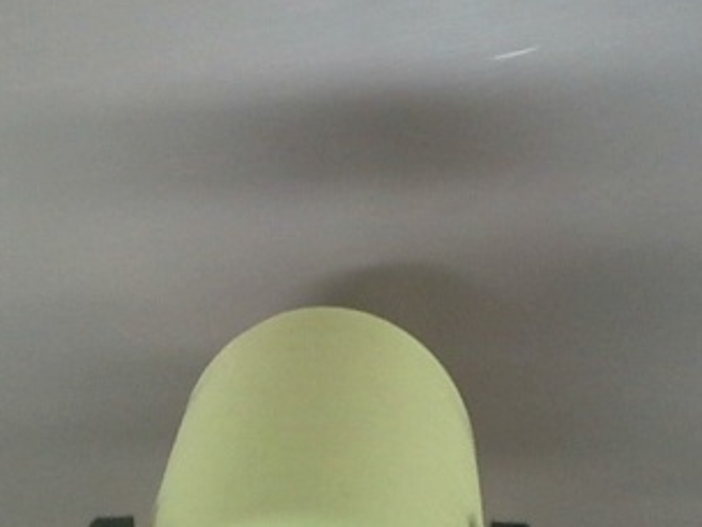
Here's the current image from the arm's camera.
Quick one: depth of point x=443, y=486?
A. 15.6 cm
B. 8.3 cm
A
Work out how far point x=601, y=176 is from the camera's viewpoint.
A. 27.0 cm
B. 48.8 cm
A
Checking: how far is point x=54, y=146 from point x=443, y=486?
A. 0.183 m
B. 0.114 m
A
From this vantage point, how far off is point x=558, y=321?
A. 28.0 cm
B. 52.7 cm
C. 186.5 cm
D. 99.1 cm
A
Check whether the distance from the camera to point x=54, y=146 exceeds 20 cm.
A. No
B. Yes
B
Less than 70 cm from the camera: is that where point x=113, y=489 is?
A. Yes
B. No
A
